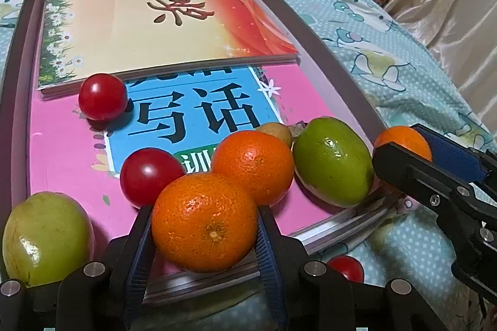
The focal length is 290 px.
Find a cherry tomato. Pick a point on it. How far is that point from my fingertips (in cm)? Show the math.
Where the fingertips would meet: at (207, 215), depth: about 13.1 cm
Cherry tomato: at (149, 169), depth: about 12.5 cm
Forward = object depth - fingertip depth = 12.5 - 13.1 = -0.6 cm
Right of the fingertips: about -2.5 cm
Down from the fingertips: about -2.2 cm
Straight-line distance = sqrt(forward^2 + right^2 + down^2) = sqrt((-0.6)^2 + (-2.5)^2 + (-2.2)^2) = 3.4 cm
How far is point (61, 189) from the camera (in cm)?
13.8
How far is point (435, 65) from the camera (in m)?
0.33
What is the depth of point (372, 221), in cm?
13.4
